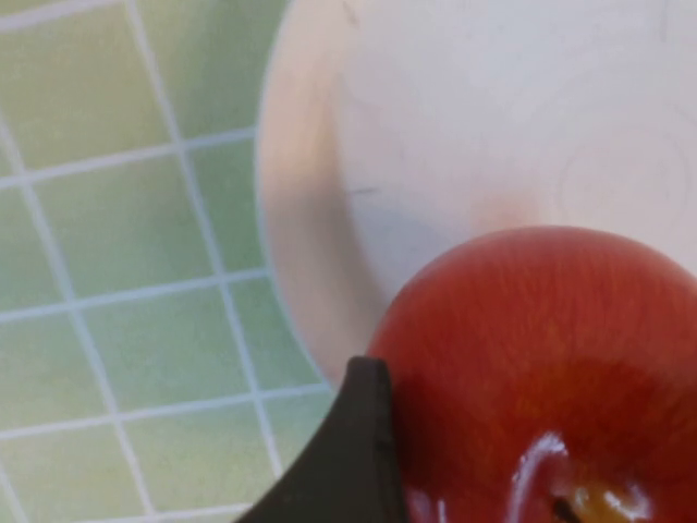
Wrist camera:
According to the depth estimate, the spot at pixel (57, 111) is 18.6 cm from the camera.
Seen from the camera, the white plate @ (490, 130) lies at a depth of 17.3 cm.
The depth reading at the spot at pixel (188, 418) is 21.4 cm.
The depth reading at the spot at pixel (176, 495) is 22.4 cm.
